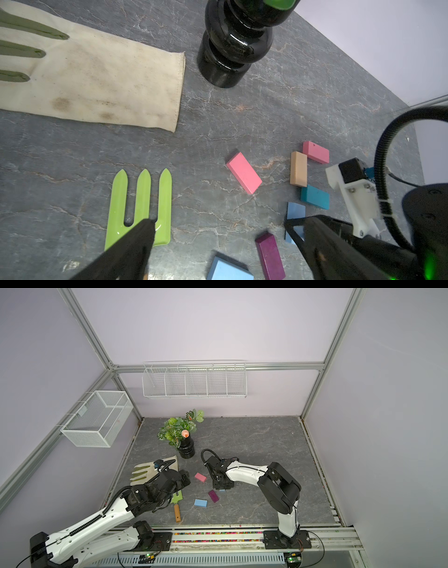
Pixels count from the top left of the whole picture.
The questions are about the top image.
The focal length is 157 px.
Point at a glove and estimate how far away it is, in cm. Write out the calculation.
Location: (97, 80)
Edges: (79, 121), (93, 28)
Apparent span = √((93 − 79)² + (121 − 28)²) = 94 px
Actual span ≈ 13.1 cm
Depth = focal length × actual span / apparent span = 157 × 13.1 / 94 = 21.9 cm
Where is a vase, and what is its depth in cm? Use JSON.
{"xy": [232, 48], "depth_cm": 21.0}
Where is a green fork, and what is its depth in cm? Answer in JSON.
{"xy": [141, 206], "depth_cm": 19.9}
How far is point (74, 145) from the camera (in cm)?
19.1
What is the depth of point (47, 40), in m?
0.198
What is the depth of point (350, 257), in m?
0.062
